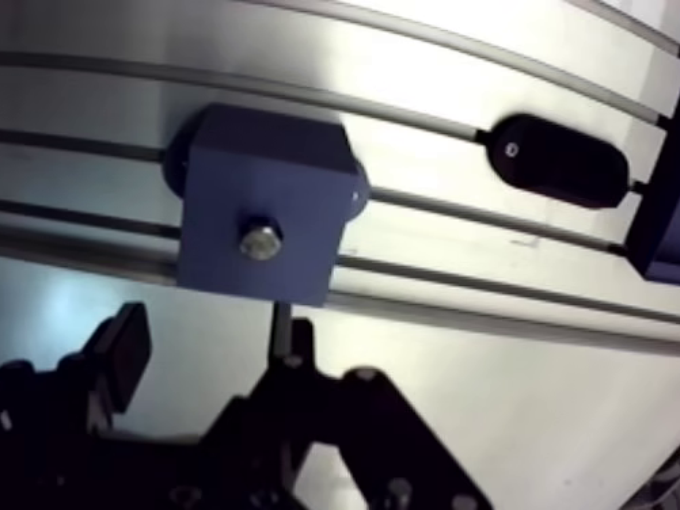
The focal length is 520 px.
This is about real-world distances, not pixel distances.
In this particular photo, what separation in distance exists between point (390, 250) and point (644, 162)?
18.8cm

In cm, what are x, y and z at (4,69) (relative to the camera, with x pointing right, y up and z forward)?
(-19.2, 11.0, 24.2)

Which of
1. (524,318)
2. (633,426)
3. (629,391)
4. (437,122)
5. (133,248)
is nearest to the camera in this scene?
(437,122)

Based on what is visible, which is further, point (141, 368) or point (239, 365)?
point (239, 365)

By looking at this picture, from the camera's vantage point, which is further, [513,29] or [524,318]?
[524,318]

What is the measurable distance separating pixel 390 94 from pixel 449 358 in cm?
19.5

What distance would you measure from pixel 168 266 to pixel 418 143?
0.174m

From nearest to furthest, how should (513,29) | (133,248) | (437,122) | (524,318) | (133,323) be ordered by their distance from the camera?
1. (133,323)
2. (513,29)
3. (437,122)
4. (133,248)
5. (524,318)

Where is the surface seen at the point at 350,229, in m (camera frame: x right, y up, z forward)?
(0.007, 0.015, 0.320)

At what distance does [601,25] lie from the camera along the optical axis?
0.257 m

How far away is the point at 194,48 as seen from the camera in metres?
0.252

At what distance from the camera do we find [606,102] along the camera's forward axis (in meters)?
0.288

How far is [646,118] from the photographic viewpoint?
0.983ft

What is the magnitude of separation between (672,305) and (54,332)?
49.4 cm

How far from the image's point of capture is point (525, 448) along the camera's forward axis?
0.441 meters

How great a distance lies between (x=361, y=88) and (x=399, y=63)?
0.083ft

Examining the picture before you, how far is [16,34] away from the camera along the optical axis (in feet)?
0.763

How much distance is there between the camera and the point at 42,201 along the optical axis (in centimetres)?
29.0

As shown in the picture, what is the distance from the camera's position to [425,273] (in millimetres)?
348

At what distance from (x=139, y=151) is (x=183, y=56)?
0.066m

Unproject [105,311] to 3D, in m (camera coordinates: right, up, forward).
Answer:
(-0.157, -0.038, 0.323)

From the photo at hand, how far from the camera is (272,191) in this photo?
22.6cm
